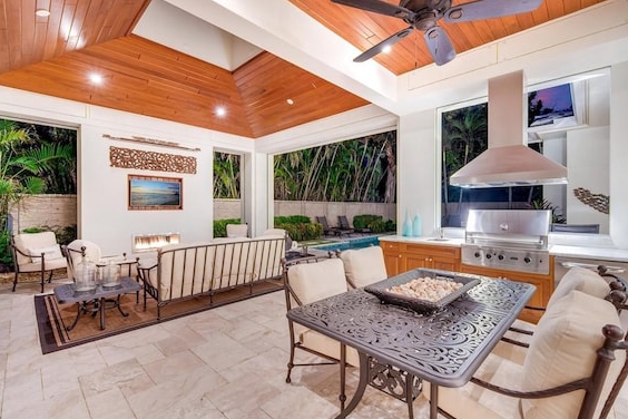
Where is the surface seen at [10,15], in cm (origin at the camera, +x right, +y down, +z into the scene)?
(-296, -190, 296)

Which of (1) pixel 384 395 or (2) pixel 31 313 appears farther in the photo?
(2) pixel 31 313

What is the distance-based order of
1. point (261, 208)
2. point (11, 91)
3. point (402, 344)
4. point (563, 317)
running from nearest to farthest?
1. point (563, 317)
2. point (402, 344)
3. point (11, 91)
4. point (261, 208)

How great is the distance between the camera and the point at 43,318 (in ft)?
11.5

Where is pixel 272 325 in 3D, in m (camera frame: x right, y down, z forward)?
(-0.46, 1.30, 3.24)

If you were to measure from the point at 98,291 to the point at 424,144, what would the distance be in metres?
4.57

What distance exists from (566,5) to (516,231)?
2246 millimetres

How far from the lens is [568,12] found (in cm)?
266

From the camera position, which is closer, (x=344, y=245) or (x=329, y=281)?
(x=329, y=281)

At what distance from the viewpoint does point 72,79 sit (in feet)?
15.7

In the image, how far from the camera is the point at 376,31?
2985mm

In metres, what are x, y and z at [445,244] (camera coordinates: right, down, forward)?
(1.69, 0.45, 3.59)

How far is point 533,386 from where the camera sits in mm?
1051

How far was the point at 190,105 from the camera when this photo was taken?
604 cm

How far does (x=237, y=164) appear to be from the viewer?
1024 cm

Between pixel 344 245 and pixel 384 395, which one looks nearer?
pixel 384 395

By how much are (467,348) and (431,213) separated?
331cm

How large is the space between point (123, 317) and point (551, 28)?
221 inches

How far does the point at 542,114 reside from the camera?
12.9 ft

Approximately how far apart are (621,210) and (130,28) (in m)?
6.48

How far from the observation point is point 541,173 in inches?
106

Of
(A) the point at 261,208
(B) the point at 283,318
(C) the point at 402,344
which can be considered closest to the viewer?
(C) the point at 402,344

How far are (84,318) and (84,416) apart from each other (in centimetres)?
203
